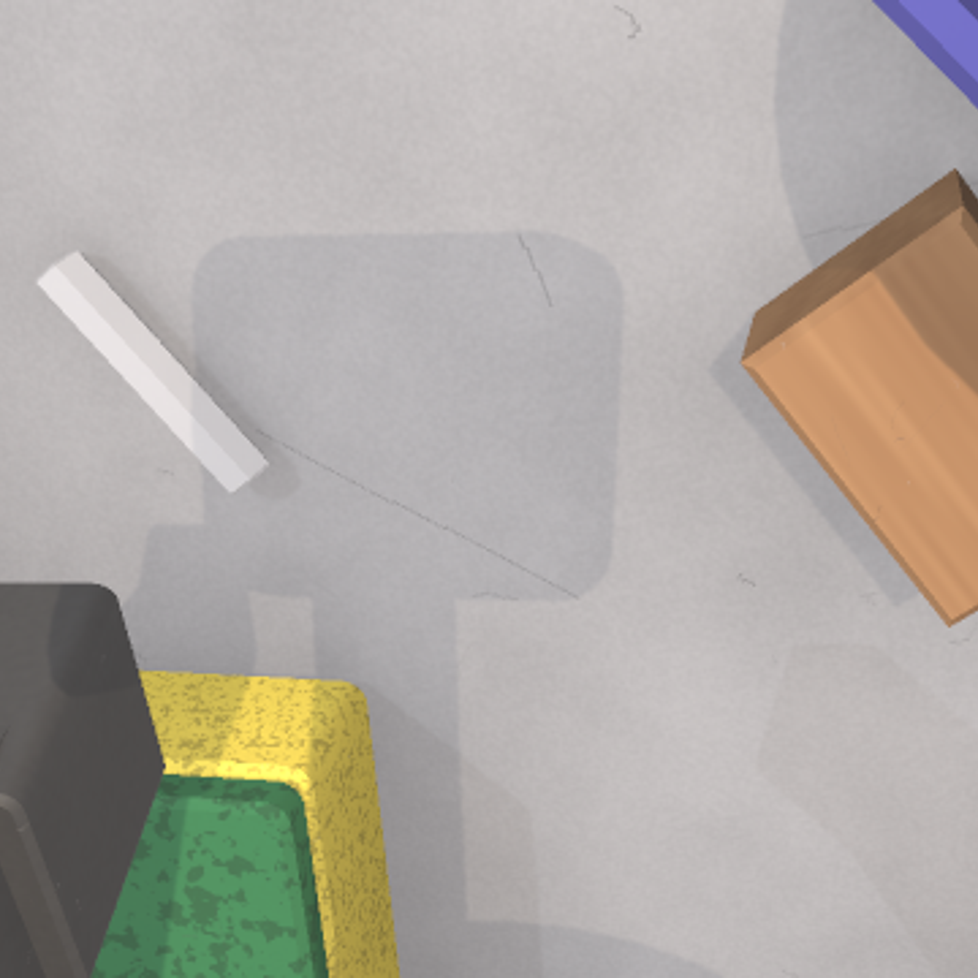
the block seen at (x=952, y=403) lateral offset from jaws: 18mm right
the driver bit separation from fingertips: 93mm
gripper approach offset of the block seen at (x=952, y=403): 39mm
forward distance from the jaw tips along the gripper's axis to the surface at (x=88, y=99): 76mm
